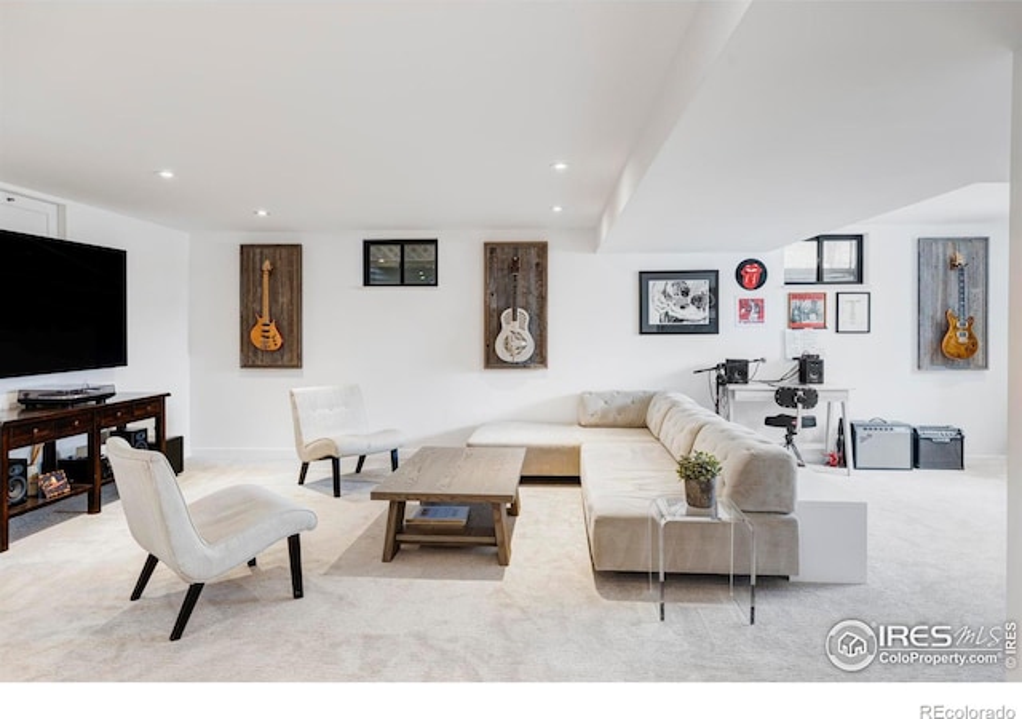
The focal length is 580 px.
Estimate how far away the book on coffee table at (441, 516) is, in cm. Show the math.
Edge pixels: (407, 518), (468, 518)
True size ≈ 36.5 cm
Size in the image = 468 − 407 = 61 px
Distance from the camera = focal length × true size / size in the image = 580 × 36.5 / 61 = 347.0 cm
